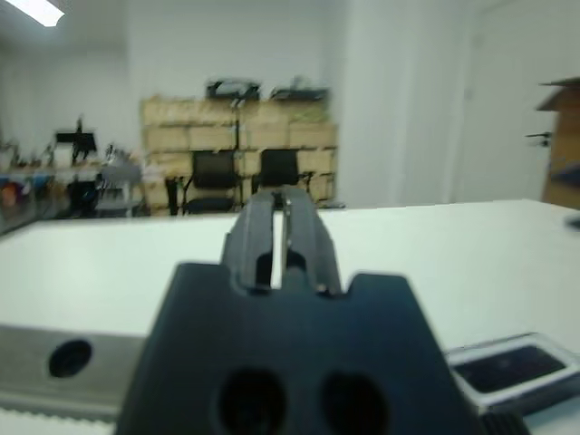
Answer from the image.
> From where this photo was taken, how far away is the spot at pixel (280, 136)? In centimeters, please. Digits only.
301.3
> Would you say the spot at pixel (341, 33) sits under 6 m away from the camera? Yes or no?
Yes
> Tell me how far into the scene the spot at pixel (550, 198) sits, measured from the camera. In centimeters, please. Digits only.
191.5
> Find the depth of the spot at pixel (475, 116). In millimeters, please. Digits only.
2703
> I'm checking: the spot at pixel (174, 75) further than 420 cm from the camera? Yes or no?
No
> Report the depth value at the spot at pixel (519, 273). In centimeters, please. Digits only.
37.7
